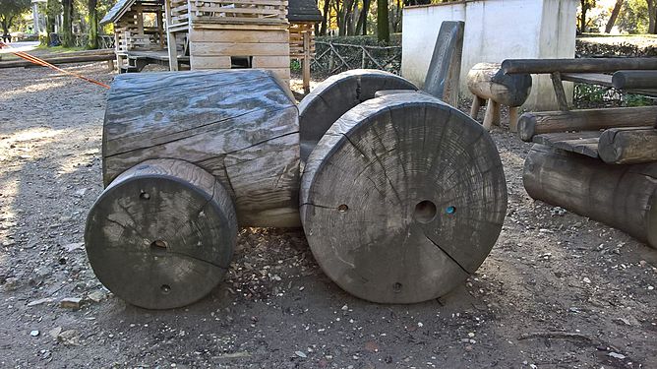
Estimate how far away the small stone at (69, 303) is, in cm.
323.7
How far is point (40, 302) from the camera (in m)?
3.326
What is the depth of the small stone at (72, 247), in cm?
411.3
